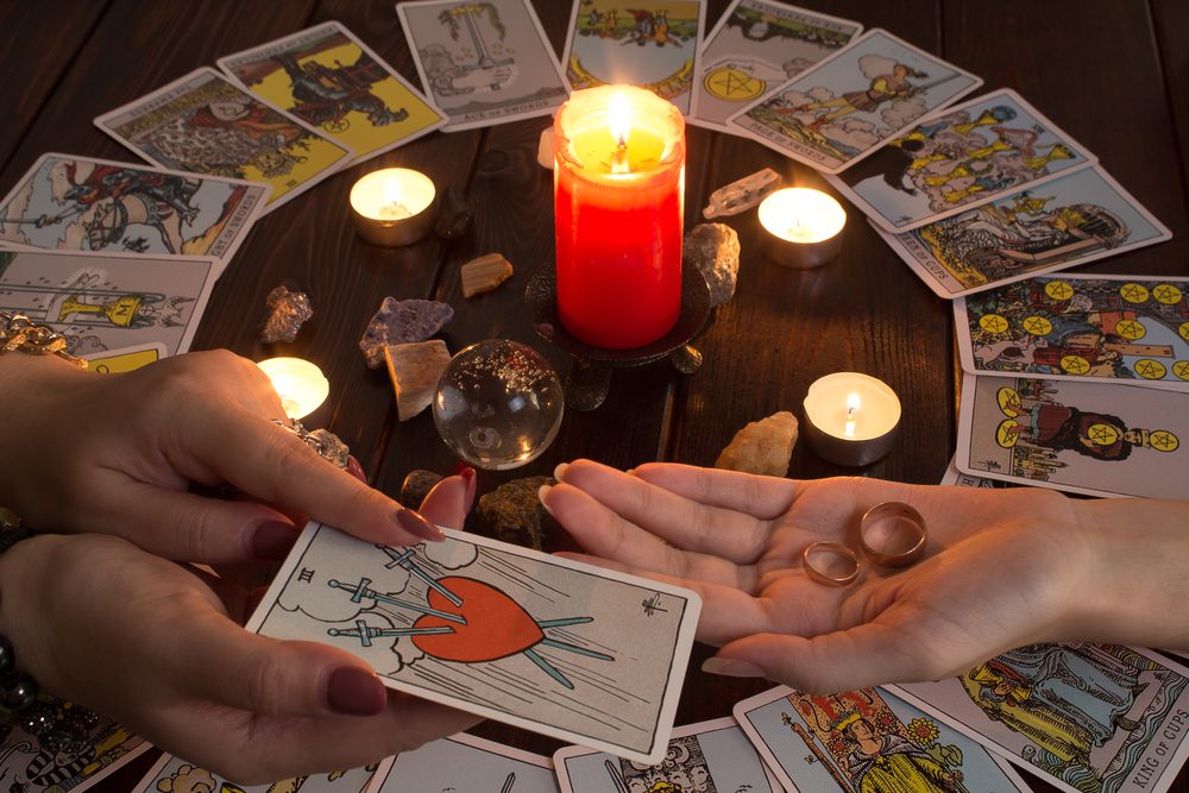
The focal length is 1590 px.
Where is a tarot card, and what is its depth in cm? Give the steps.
Location: (498, 634)
Edges: (277, 577), (680, 677)
Size in pixels = √((680 - 277)² + (677 - 577)²) = 415 px
Real size ≈ 12.7 cm
Depth = focal length × real size / size in pixels = 1590 × 12.7 / 415 = 48.7 cm
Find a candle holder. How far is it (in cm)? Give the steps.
Location: (608, 360)
Edges: (541, 337), (700, 329)
Size in pixels = √((700 - 541)² + (337 - 329)²) = 159 px
Real size ≈ 5.8 cm
Depth = focal length × real size / size in pixels = 1590 × 5.8 / 159 = 58.0 cm
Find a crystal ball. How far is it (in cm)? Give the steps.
Location: (498, 404)
Edges: (466, 460), (530, 347)
Size in pixels = √((530 - 466)² + (460 - 347)²) = 130 px
Real size ≈ 4.5 cm
Depth = focal length × real size / size in pixels = 1590 × 4.5 / 130 = 55.0 cm
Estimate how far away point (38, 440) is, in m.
0.534
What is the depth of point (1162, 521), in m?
0.524
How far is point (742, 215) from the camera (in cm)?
65.9
